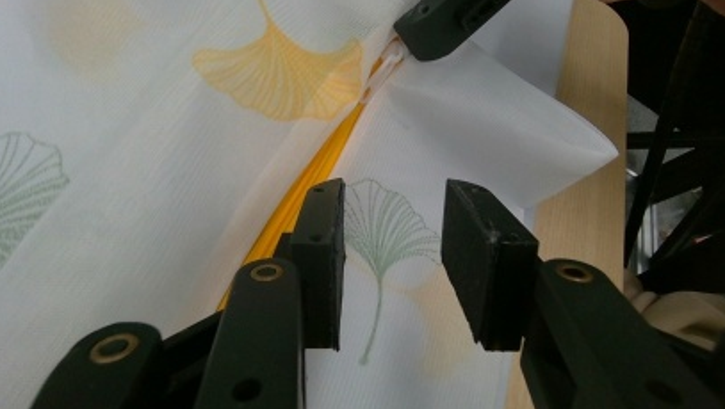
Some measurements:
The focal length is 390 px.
Q: What is the depth value of the spot at pixel x=353, y=11, in cm?
A: 17 centimetres
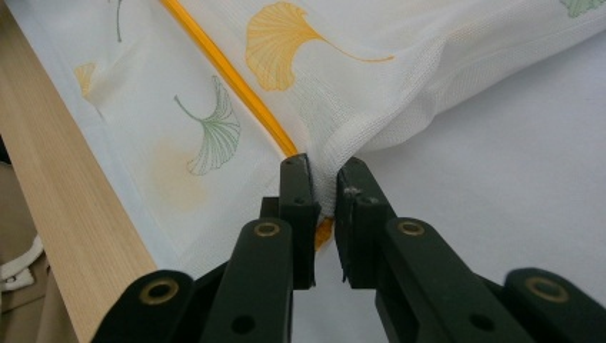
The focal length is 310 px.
Q: What is the depth value of the spot at pixel x=375, y=97, in cm?
A: 11 centimetres
